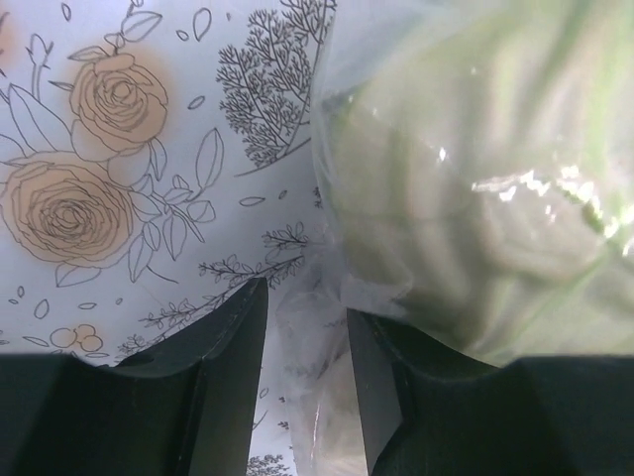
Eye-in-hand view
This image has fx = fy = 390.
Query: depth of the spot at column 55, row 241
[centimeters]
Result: 12.9
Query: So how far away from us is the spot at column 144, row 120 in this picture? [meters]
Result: 0.119
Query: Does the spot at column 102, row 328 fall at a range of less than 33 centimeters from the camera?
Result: Yes
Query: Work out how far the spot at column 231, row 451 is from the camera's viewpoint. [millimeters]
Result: 87
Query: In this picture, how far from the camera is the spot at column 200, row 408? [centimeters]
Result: 6.1
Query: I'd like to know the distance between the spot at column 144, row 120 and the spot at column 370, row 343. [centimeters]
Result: 9.4
